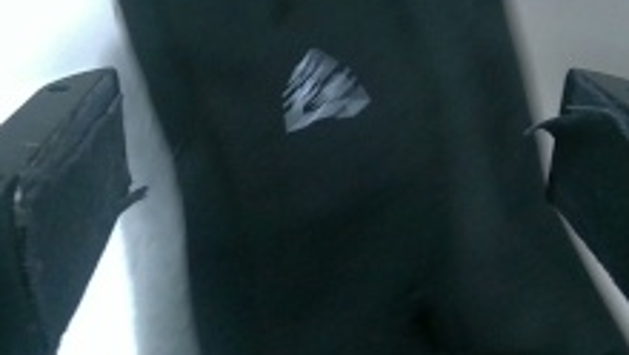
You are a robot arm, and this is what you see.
Q1. Can you tell how far the surface at (627, 67) is from the camera?
(a) 244 mm
(b) 26 mm
(c) 116 mm
(d) 55 mm
A1. a

Q2. Can you tell how far the surface at (32, 81) is from the camera?
(a) 129 mm
(b) 327 mm
(c) 522 mm
(d) 205 mm
A2. d

Q3. Can you tell how far the surface at (601, 27) is from the camera?
(a) 246 mm
(b) 125 mm
A3. a

Q4. Can you tell how far the surface at (161, 296) is from the camera?
(a) 198 mm
(b) 50 mm
(c) 99 mm
A4. a

Q5. Can you tell how far the surface at (87, 27) is from the camera?
(a) 213 mm
(b) 114 mm
A5. a

